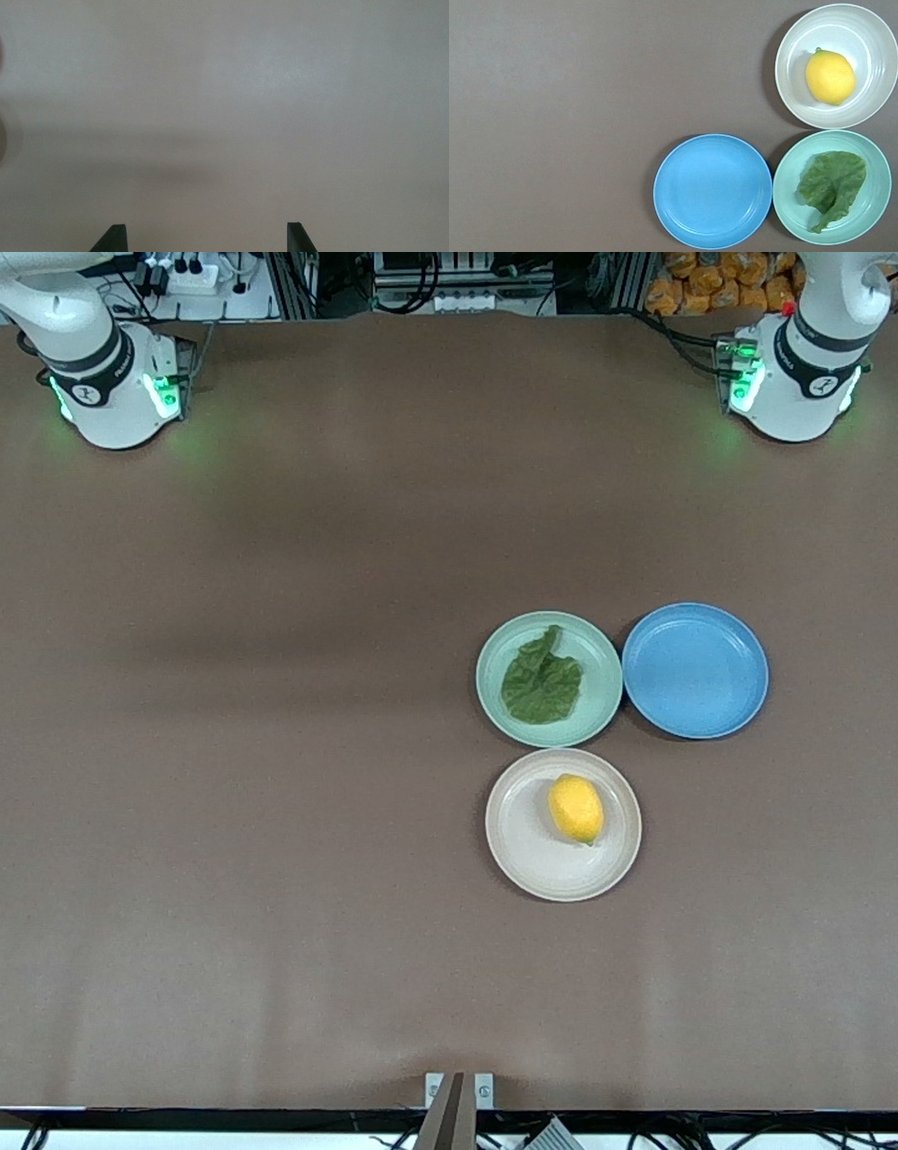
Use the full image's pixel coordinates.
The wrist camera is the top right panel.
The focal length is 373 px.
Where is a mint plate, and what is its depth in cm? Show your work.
Location: (877, 210)
Opposite edges: (773, 187), (891, 187)
Apparent size = 891 − 773 = 118 px
True size ≈ 19.7 cm
Distance from the camera = focal length × true size ÷ apparent size = 373 × 19.7 ÷ 118 = 62.3 cm
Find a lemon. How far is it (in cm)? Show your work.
Location: (829, 76)
Opposite edges: (823, 101), (837, 54)
Apparent size = √((837 − 823)² + (101 − 54)²) = 49 px
True size ≈ 7.5 cm
Distance from the camera = focal length × true size ÷ apparent size = 373 × 7.5 ÷ 49 = 57.1 cm
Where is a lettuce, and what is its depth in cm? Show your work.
Location: (832, 183)
Opposite edges: (801, 176), (852, 202)
Apparent size = √((852 − 801)² + (202 − 176)²) = 57 px
True size ≈ 9.2 cm
Distance from the camera = focal length × true size ÷ apparent size = 373 × 9.2 ÷ 57 = 60.2 cm
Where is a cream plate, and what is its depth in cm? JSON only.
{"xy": [875, 47], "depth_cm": 59.2}
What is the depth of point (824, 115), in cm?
60.7
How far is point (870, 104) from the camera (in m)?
0.599
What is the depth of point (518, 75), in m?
0.615
